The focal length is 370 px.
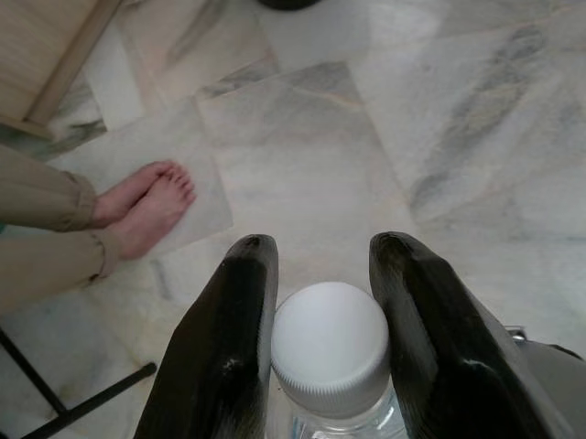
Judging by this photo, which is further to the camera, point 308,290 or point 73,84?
point 73,84

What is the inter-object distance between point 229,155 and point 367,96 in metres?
0.309

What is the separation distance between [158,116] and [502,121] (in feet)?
2.347

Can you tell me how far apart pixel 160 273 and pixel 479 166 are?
671mm

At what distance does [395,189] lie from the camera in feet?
2.264

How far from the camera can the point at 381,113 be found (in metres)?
0.719

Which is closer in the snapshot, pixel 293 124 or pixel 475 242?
pixel 475 242

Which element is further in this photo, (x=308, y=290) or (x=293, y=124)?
(x=293, y=124)

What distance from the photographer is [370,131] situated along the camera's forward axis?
0.719 m

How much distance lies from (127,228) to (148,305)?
18.4 centimetres

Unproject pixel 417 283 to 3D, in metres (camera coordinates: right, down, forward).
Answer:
(0.023, 0.012, 0.069)

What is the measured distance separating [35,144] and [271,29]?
0.657 meters

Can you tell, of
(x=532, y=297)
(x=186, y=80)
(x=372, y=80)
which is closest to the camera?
(x=532, y=297)

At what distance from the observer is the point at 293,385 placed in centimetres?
7.4

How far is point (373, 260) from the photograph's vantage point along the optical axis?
0.097m

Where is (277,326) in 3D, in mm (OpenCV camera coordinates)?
(-3, 24, 82)

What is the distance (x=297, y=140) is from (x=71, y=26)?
1.870ft

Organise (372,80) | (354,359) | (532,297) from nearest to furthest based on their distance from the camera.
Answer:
(354,359), (532,297), (372,80)

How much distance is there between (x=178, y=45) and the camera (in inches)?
34.09

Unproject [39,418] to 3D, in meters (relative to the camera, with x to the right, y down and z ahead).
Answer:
(-0.591, 0.468, 0.872)

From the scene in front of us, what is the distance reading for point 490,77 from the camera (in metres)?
0.680

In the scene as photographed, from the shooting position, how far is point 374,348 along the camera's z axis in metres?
0.075

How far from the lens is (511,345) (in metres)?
0.059
